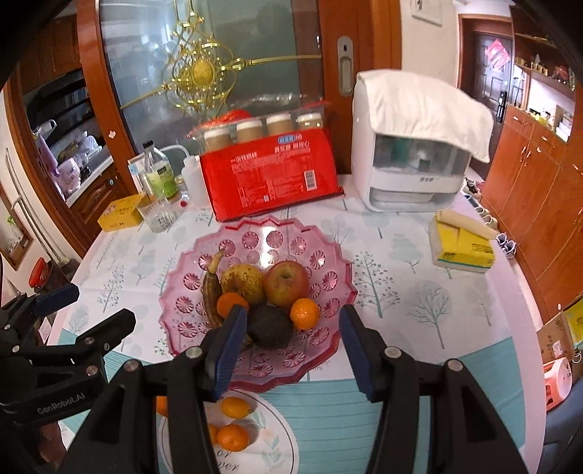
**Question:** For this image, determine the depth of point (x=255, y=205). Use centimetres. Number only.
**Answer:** 46

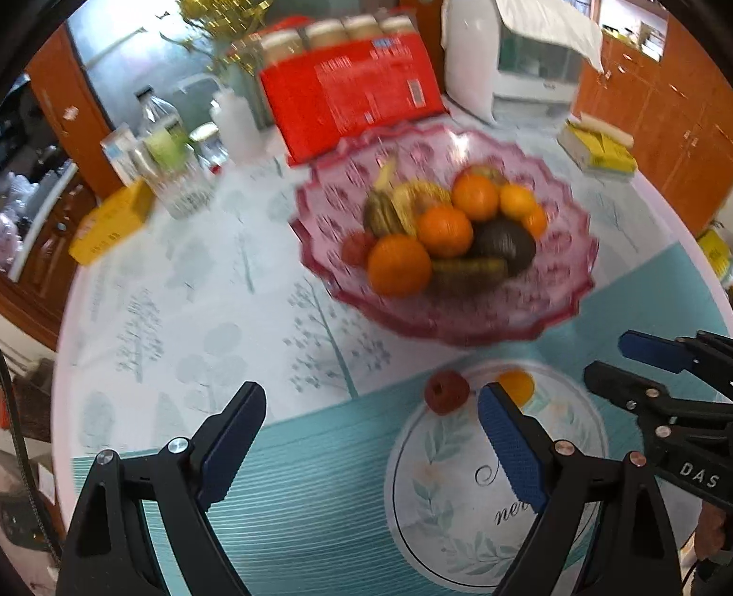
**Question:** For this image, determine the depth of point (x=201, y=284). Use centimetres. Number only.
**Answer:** 29

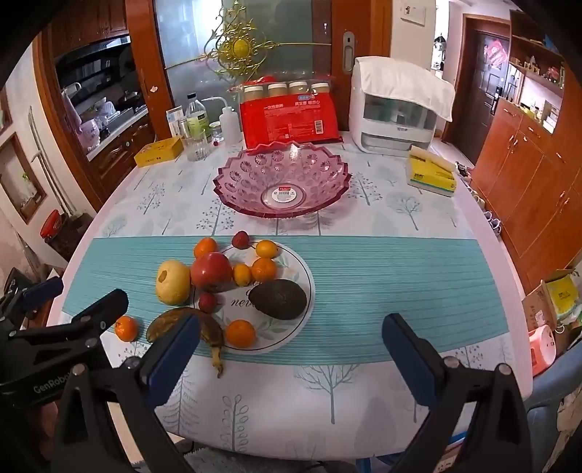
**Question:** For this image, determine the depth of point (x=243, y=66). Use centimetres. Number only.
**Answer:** 55

